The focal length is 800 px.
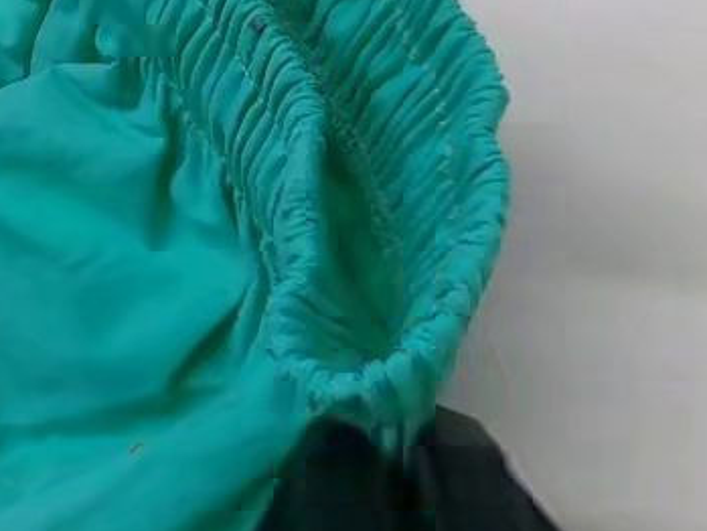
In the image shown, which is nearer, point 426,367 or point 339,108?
point 426,367

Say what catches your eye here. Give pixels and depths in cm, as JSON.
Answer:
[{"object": "gathered waistband", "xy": [367, 250], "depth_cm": 11.4}]

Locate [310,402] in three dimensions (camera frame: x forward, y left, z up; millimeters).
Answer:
(83, 4, -14)

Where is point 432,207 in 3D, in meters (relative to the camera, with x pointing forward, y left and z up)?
(0.108, -0.010, 0.007)

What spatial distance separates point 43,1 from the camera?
160 mm

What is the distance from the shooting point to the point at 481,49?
111 millimetres

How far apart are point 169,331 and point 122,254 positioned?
0.061 ft

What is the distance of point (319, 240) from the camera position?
10.4 centimetres

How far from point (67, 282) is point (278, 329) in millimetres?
60

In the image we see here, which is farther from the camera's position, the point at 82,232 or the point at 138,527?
the point at 82,232

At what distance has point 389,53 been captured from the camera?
11.9 cm

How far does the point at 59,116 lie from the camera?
14.7 centimetres

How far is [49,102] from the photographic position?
148 mm

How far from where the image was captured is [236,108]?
128 millimetres

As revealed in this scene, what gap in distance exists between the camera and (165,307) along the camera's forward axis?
0.430 feet

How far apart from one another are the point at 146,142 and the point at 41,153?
2.0 centimetres

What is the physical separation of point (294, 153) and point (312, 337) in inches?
1.23

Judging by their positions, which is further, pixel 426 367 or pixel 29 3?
pixel 29 3
